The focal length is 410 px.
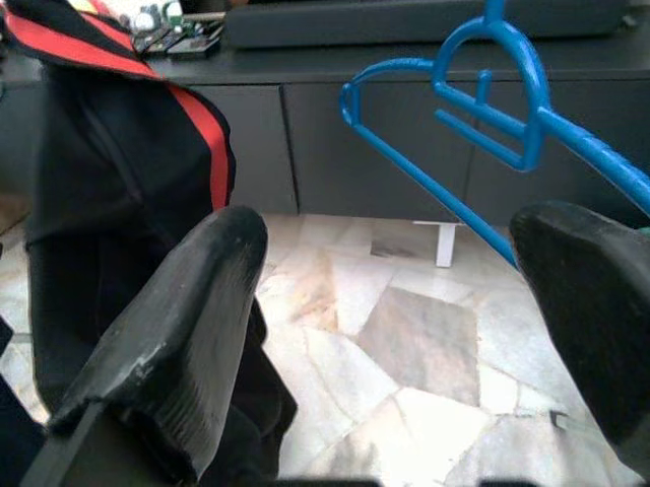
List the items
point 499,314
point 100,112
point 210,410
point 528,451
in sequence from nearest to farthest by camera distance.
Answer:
point 210,410 < point 100,112 < point 528,451 < point 499,314

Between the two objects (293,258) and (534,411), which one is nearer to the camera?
(534,411)

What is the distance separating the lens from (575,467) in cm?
67.3

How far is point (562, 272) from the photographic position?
0.263 feet

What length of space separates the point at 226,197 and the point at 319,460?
1.906 ft

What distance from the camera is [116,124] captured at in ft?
0.867

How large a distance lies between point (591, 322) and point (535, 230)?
0.076 ft

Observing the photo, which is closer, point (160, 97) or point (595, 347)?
point (595, 347)

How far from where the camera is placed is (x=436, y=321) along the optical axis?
909mm

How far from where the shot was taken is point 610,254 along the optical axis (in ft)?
0.219

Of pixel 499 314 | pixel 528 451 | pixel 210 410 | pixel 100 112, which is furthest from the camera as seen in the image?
pixel 499 314

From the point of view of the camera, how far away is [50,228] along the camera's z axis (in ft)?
0.830

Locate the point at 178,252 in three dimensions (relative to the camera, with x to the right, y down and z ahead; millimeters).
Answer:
(-26, 3, 72)

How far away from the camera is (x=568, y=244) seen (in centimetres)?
7.7

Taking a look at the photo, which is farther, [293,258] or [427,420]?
[293,258]

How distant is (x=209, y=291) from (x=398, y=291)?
0.939 metres

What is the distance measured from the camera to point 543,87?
17.6cm

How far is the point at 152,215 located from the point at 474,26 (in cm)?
23.0

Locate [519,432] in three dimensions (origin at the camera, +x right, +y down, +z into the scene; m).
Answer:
(0.347, 0.351, 0.725)

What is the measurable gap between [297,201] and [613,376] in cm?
91.5

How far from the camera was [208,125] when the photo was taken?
1.037 ft

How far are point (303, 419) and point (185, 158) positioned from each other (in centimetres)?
64.4

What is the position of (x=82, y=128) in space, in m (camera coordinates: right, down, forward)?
(-0.153, -0.068, 0.256)
